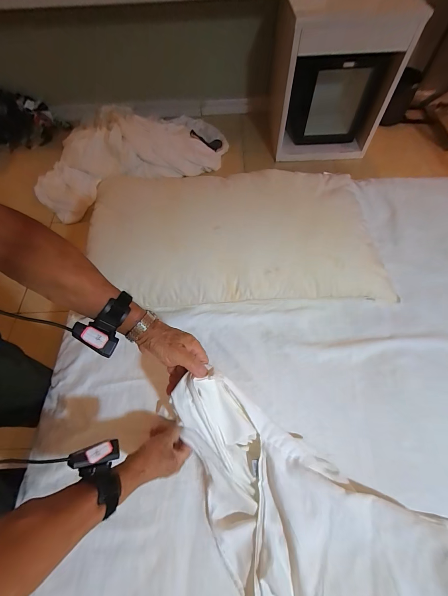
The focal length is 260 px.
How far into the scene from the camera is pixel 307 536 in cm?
46.4

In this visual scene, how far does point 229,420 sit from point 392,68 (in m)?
2.133

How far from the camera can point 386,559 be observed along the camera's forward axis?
447mm

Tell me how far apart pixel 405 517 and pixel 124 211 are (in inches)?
34.50

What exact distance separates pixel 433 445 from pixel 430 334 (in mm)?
251

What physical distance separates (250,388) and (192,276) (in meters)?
0.294

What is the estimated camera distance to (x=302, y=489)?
487 mm

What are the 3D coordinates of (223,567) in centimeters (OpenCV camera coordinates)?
(0.0, 48.3, 47.0)

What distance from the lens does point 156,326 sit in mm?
442

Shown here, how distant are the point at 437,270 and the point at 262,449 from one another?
648 mm

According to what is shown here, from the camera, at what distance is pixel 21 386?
603 mm

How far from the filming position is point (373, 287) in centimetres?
65.6

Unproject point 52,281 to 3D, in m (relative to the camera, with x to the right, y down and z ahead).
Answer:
(-0.249, -0.023, 0.382)

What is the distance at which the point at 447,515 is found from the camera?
494 mm

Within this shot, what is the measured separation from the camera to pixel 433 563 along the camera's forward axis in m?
0.439

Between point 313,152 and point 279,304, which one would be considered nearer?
point 279,304

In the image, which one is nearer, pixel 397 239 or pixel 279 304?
pixel 279 304

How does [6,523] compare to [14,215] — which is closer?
[6,523]

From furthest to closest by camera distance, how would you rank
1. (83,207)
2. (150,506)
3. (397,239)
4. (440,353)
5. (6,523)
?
(83,207), (397,239), (440,353), (150,506), (6,523)

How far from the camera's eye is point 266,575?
436 mm

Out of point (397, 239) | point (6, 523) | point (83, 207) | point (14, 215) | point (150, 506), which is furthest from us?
point (83, 207)

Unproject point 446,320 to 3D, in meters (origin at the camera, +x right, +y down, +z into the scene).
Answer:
(0.558, 0.057, 0.659)

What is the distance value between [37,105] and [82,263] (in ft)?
8.007
